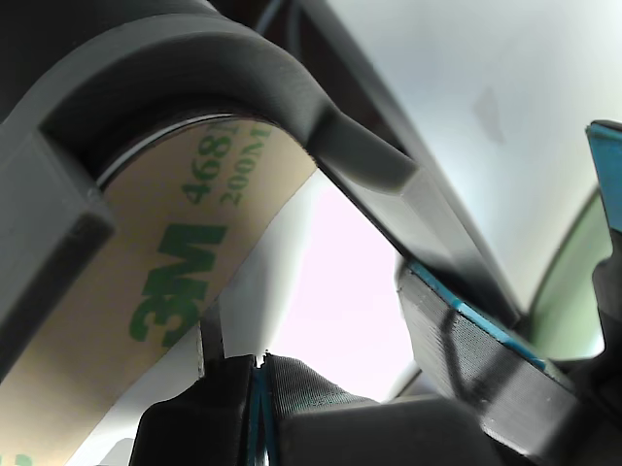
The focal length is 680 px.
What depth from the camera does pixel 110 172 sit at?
3.39 inches

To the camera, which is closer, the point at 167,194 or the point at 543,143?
the point at 167,194

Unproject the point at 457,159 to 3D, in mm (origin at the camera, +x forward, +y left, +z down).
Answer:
(338, -70, -46)

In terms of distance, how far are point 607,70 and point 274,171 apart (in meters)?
0.37

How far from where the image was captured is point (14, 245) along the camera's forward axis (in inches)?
2.88

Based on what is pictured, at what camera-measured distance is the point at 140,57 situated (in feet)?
0.28

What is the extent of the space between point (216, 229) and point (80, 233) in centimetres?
3.7

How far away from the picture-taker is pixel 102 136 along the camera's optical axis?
89mm

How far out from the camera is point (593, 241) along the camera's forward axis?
0.50 m

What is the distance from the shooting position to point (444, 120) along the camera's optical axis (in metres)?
0.31

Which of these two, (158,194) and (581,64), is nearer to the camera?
(158,194)

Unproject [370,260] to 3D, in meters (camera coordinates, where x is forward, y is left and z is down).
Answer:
(0.143, -0.010, 0.003)

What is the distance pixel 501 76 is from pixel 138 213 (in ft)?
0.88

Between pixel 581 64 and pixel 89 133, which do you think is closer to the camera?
pixel 89 133

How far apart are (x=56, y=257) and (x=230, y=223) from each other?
0.133 feet

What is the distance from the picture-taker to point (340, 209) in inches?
4.95

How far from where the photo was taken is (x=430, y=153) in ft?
1.05

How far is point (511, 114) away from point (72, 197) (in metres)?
0.31

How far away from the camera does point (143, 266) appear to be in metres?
0.10

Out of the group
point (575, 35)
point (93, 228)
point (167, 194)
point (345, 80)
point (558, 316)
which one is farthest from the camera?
point (558, 316)

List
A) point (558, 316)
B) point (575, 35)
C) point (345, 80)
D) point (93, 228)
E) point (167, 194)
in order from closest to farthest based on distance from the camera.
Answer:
point (93, 228)
point (167, 194)
point (345, 80)
point (575, 35)
point (558, 316)

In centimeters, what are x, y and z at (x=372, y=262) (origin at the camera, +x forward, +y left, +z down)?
(14.4, -1.1, 0.3)
